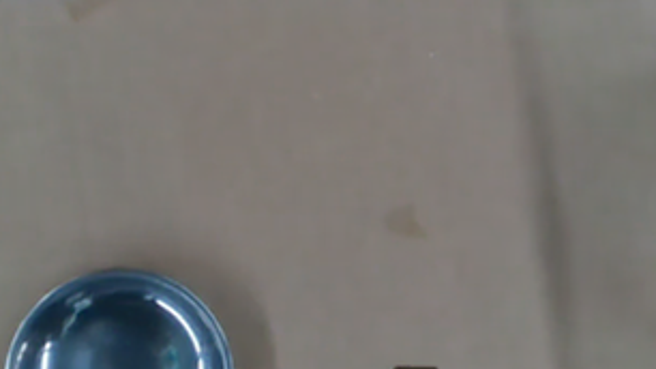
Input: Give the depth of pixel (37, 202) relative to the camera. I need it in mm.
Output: ~348 mm
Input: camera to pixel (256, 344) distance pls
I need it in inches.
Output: ~13.9 in
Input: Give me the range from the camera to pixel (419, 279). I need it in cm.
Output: ~35.3 cm
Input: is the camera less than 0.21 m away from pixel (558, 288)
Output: No
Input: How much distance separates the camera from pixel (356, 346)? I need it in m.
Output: ~0.354 m
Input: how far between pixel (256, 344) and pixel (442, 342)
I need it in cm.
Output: ~6.7 cm
